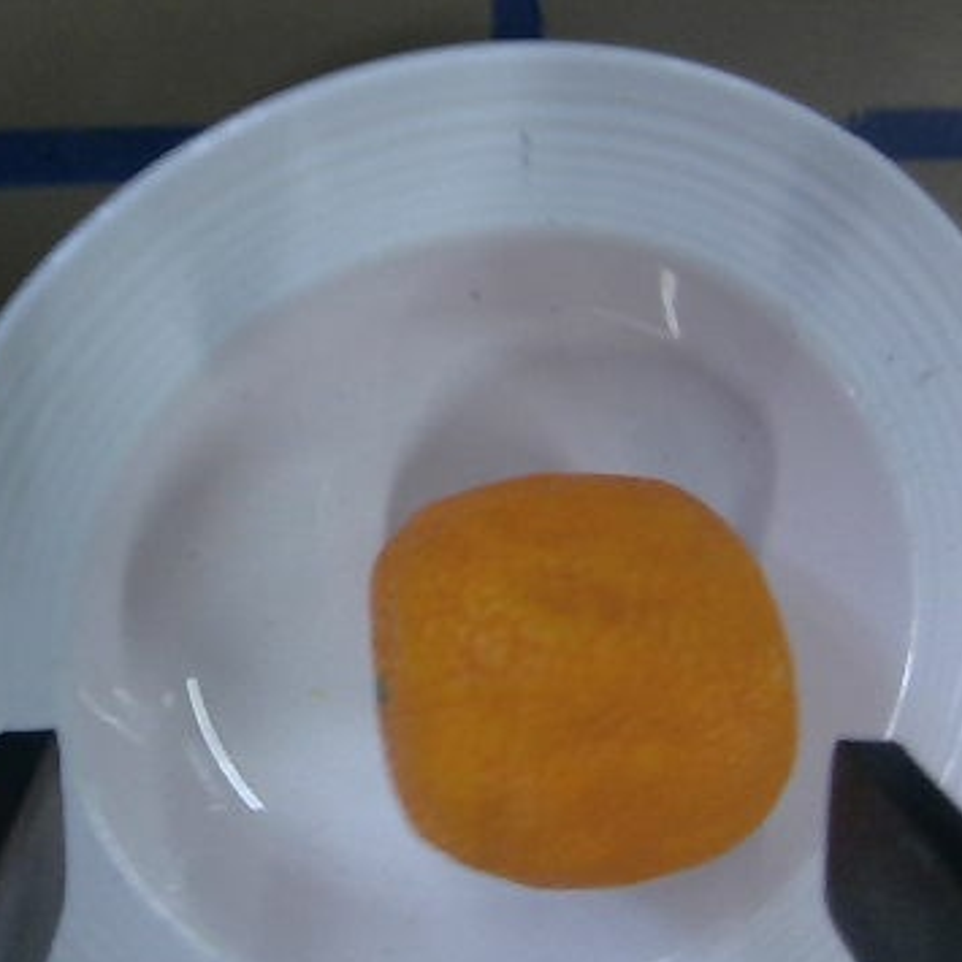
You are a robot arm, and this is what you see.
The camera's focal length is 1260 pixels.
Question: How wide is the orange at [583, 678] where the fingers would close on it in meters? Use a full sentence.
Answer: For the orange at [583, 678], the width is 0.067m.

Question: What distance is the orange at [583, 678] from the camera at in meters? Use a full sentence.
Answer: The distance between the lens and the orange at [583, 678] is 0.194m.

